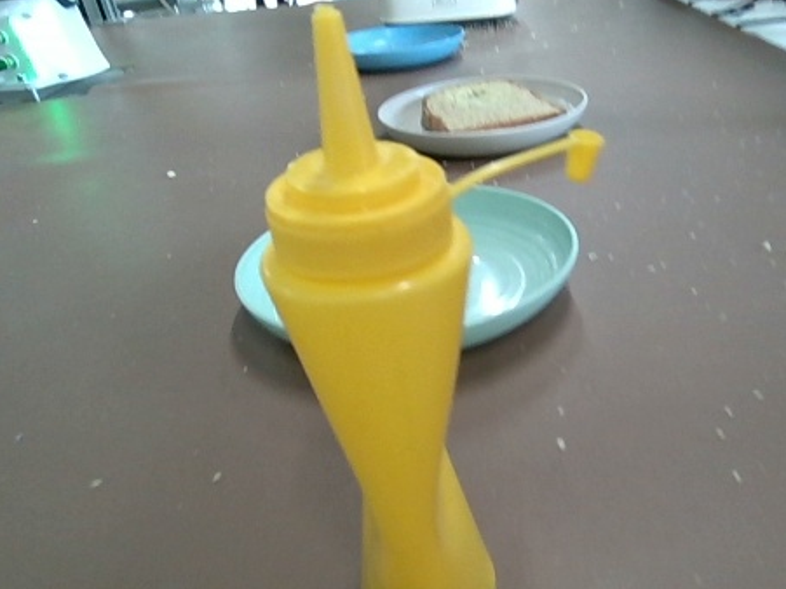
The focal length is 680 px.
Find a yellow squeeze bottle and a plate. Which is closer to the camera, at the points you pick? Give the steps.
Yellow squeeze bottle: pixel (366, 258), depth ≈ 12.8 cm
Plate: pixel (398, 114), depth ≈ 66.1 cm
Comparison: 12.8 < 66.1
Closer: yellow squeeze bottle
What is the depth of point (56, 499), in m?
0.286
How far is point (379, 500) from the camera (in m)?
0.170
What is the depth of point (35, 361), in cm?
37.7
